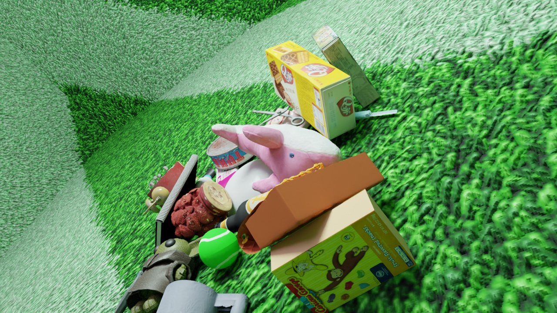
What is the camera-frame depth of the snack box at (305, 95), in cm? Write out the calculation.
Edge pixels: (266, 50), (355, 127)
True size across the line of sight ≈ 22.7 cm
Size in the image = √((355 - 266)² + (127 - 50)²) = 118 px
Focal length ≈ 400 px
Depth = focal length · true size / size in the image = 400 · 22.7 / 118 = 76.9 cm
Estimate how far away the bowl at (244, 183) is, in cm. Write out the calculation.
Edge pixels: (260, 159), (229, 215)
True size across the line of sight ≈ 12.7 cm
Size in the image = √((260 - 229)² + (215 - 159)²) = 64 px
Depth = focal length · true size / size in the image = 400 · 12.7 / 64 = 79.4 cm
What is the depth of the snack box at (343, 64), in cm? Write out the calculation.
Edge pixels: (319, 29), (372, 102)
True size across the line of sight ≈ 17.9 cm
Size in the image = √((372 - 319)² + (102 - 29)²) = 90 px
Depth = focal length · true size / size in the image = 400 · 17.9 / 90 = 79.6 cm
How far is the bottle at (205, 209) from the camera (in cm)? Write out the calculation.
Edge pixels: (174, 233), (229, 195)
True size across the line of sight ≈ 12.5 cm
Size in the image = √((229 - 174)² + (233 - 195)²) = 67 px
Depth = focal length · true size / size in the image = 400 · 12.5 / 67 = 74.6 cm
